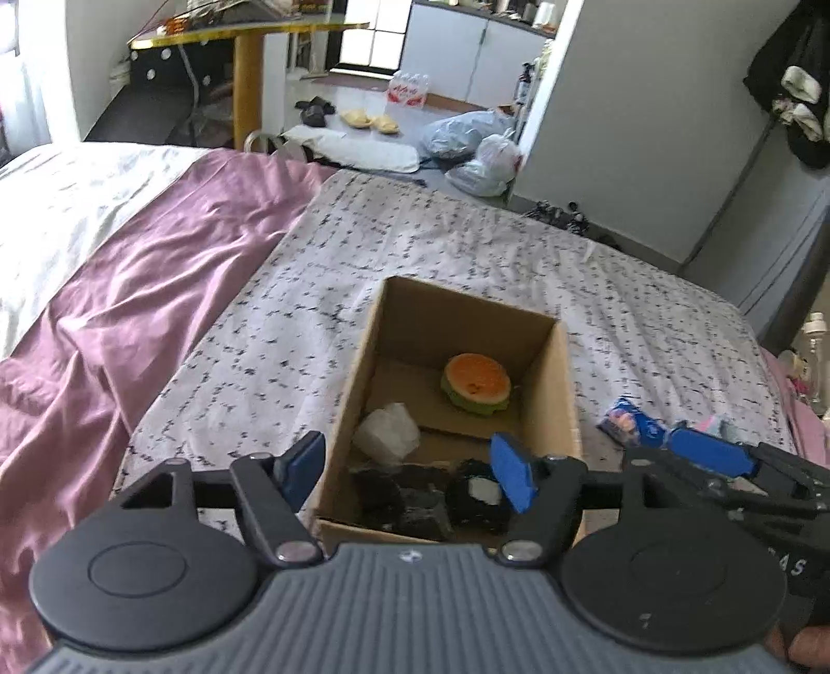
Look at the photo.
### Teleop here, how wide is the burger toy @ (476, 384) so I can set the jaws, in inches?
About 2.5 inches, judging by the image.

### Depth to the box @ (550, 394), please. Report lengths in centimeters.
Depth: 28.7 centimeters.

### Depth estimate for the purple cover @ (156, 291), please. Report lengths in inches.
It's 14.8 inches away.

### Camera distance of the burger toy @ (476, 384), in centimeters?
Maybe 32.4 centimeters.

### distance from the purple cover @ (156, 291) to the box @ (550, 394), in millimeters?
Somewhere around 427 millimeters.

